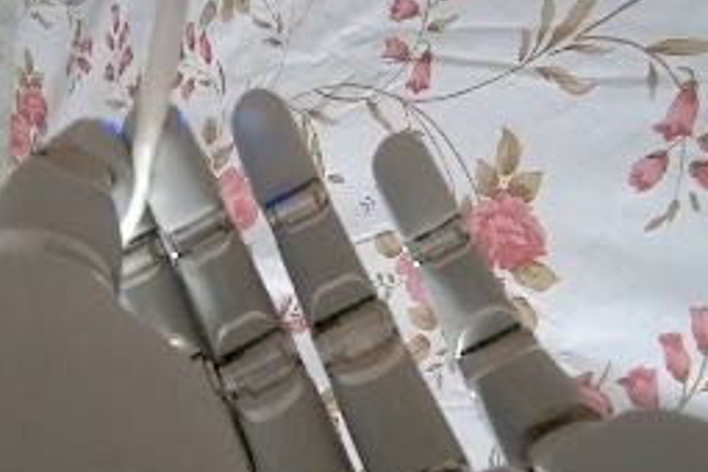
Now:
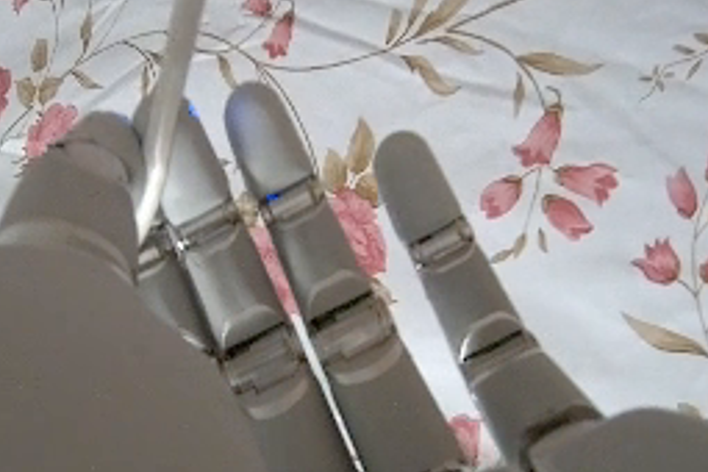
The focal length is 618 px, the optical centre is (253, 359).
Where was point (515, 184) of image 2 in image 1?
[660, 158]
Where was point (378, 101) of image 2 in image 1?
[519, 111]
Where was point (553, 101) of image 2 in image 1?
[687, 79]
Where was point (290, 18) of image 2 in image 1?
[427, 56]
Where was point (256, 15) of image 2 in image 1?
[397, 60]
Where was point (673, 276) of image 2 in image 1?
out of view
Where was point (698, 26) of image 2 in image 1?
out of view
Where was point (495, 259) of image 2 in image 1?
[650, 226]
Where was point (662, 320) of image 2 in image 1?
out of view
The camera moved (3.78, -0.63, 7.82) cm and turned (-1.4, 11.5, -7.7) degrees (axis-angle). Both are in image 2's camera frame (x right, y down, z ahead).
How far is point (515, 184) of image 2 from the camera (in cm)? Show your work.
Same point in image 1: (660, 158)
Lens distortion: small, but non-square pixels can throw off triangulation
Estimated depth ≈ 31.1 cm
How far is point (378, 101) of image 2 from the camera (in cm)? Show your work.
Same point in image 1: (519, 111)
Lens distortion: small, but non-square pixels can throw off triangulation
Estimated depth ≈ 34.4 cm
